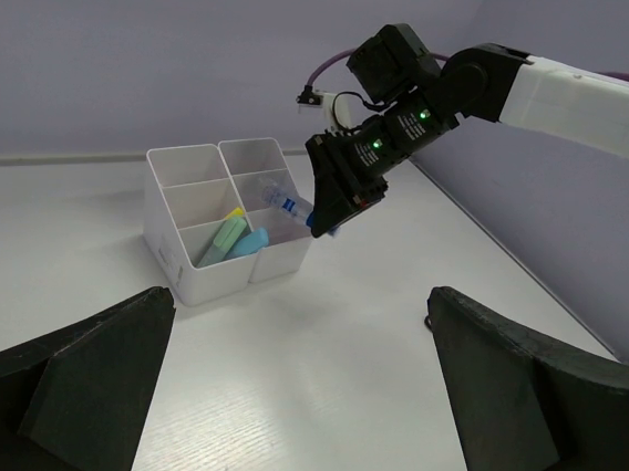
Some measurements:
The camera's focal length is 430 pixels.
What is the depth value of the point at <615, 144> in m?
roughly 0.360 m
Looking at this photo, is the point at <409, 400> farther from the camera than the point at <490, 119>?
yes
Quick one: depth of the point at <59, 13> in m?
roughly 0.558 m
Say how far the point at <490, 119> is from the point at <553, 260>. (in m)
roughly 0.568 m
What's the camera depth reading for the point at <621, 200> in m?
roughly 0.742 m
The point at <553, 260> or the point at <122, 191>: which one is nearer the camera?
the point at <122, 191>
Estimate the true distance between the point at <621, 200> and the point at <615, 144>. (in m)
roughly 0.475 m
